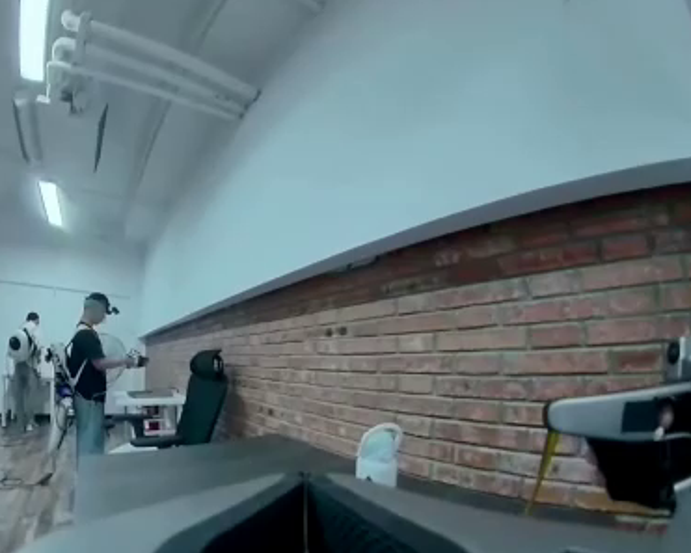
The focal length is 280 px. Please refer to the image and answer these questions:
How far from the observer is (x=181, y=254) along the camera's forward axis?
7.595ft

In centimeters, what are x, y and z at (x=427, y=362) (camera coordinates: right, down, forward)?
(23.3, 23.2, 75.3)

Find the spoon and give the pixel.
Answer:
(541, 472)

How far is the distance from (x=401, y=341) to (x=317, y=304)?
16.42 inches

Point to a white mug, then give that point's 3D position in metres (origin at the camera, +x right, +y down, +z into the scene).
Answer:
(380,453), at (0.078, 0.343, 0.482)

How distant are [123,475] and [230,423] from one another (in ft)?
3.302

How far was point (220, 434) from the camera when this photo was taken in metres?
1.482

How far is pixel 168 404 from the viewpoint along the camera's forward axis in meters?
1.757

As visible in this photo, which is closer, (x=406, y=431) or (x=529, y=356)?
(x=529, y=356)

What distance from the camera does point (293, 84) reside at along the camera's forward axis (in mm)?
1415

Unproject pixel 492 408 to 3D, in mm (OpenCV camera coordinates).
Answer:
(365, 303, 599)

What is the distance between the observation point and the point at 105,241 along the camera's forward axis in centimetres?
366.6

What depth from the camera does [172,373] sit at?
8.173ft

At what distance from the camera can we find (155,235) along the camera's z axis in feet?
12.240

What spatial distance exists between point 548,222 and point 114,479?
1269 millimetres

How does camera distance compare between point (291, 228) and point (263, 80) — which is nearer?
point (291, 228)

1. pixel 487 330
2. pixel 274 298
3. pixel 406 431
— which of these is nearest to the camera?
pixel 487 330

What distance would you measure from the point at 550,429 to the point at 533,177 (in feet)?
1.813

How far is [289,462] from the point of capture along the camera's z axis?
29.10 inches
